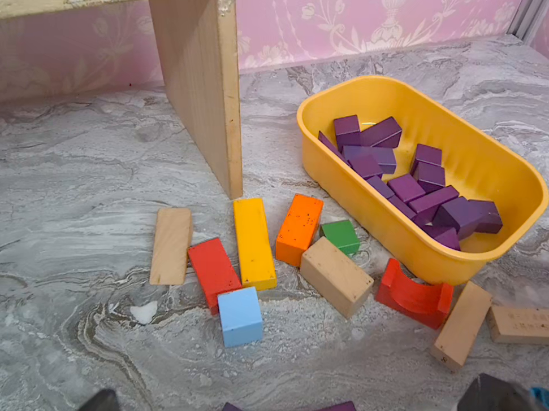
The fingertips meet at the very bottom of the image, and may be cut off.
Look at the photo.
the orange block at column 305, row 213 left/right from fingers: 0.5 cm to the left
the light-blue cube offset from gripper (L/R): 5.3 cm to the left
the orange block at column 305, row 213 z distance from camera: 36.1 cm
the shallow yellow-orange plastic storage bin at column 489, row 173 axial distance ahead of gripper: 31.6 cm
side offset from the fingertips to the shallow yellow-orange plastic storage bin: 19.7 cm to the right
